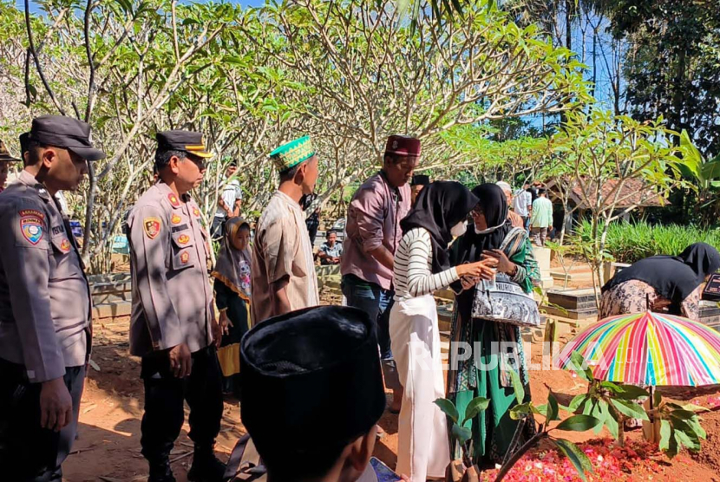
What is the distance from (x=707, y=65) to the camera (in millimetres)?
16188

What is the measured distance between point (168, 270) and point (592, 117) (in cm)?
448

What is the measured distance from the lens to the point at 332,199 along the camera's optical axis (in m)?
21.6

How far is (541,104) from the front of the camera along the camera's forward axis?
6.67 metres

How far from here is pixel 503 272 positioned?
2947 mm

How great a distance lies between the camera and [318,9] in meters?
6.30

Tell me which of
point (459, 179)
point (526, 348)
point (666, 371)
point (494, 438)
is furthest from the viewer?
point (459, 179)

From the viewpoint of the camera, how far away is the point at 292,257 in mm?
2666

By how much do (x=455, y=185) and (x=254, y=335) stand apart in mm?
1824

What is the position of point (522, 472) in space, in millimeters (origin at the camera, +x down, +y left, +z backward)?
(1334, -935, -3211)

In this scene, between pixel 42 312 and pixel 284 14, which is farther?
pixel 284 14

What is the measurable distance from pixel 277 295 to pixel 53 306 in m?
0.94

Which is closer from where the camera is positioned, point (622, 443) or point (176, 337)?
point (176, 337)

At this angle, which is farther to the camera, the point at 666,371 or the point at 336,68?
the point at 336,68

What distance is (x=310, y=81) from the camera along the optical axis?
20.9 ft

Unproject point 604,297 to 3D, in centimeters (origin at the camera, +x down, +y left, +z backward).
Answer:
(45, -191, -438)

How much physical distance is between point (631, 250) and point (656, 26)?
1043cm

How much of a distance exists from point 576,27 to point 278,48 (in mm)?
31055

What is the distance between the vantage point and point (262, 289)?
2.78 metres

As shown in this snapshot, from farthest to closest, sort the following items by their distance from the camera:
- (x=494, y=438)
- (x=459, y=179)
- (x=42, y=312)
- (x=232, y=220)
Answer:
(x=459, y=179) → (x=232, y=220) → (x=494, y=438) → (x=42, y=312)

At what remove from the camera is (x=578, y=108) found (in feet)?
19.8

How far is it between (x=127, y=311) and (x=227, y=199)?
2.74m

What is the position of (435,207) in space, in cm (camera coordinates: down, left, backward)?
(-17, -39, -287)
